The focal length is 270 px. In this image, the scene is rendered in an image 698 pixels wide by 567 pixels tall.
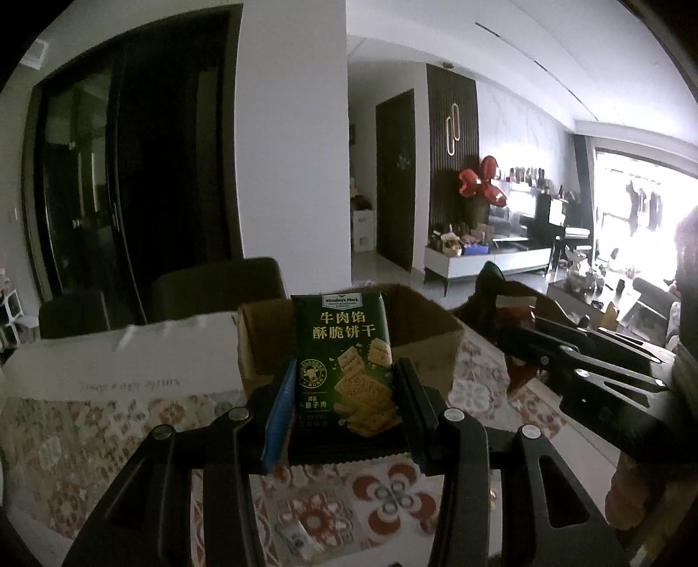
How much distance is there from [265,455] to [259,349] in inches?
11.66

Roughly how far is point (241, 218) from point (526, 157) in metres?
3.44

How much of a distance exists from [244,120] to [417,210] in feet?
6.61

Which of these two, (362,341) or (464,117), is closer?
(362,341)

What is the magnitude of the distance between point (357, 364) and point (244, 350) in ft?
0.56

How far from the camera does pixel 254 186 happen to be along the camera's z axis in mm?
1192

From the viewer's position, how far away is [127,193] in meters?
1.04

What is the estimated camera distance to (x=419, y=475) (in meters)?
0.25

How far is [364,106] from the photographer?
311.0cm

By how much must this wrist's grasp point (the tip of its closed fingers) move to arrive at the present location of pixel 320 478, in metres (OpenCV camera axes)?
(-0.028, 0.173, 0.126)

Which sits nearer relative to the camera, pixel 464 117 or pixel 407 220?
pixel 464 117

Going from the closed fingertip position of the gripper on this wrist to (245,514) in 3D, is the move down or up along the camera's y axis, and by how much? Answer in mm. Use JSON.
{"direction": "down", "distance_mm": 16}

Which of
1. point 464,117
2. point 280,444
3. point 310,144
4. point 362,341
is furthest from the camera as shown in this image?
point 464,117

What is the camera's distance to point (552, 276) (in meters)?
2.90

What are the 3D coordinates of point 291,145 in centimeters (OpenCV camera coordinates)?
(-27.3, -75.6, 117.2)

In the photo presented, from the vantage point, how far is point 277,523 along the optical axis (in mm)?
198

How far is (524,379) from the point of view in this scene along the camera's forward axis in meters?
0.13

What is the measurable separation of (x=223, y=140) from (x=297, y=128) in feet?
1.22

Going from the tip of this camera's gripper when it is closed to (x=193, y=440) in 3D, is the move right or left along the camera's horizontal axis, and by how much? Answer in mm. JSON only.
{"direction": "left", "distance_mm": 50}

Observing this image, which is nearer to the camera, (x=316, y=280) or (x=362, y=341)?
(x=362, y=341)

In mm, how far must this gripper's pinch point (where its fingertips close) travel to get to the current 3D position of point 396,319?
282

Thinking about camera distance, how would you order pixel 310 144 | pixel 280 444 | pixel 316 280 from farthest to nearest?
1. pixel 316 280
2. pixel 310 144
3. pixel 280 444

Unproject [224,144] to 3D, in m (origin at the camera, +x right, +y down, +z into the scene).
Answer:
(-0.585, -0.733, 1.048)

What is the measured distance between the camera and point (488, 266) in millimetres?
678

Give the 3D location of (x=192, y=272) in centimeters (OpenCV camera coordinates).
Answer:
(-40.4, -6.3, 62.4)

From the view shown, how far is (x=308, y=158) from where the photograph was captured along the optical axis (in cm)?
123.0

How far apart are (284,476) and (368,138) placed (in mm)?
3894
